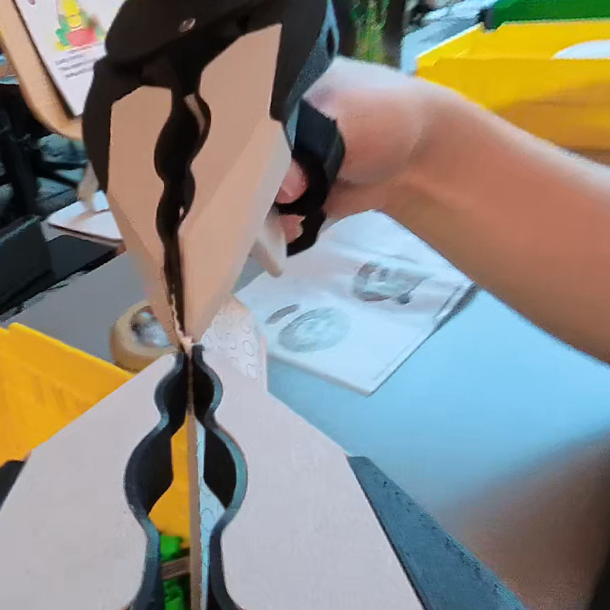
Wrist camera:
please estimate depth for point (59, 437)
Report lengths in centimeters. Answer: 9.2 cm
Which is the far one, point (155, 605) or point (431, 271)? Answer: point (431, 271)
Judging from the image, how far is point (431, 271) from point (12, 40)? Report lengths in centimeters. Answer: 43.6 cm
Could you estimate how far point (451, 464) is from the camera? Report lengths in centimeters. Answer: 34.7 cm
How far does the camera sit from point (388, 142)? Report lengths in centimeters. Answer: 25.4 cm
